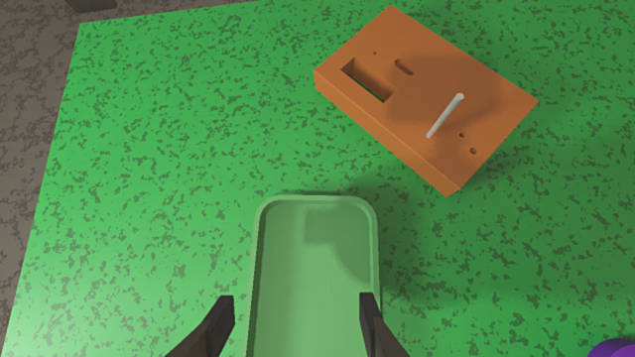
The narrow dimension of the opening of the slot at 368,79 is 25 mm.
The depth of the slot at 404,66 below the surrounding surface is 7 mm.
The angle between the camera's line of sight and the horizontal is 73°.
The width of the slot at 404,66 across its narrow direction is 12 mm.
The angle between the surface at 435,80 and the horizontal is 0°.
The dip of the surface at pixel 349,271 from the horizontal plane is 0°.
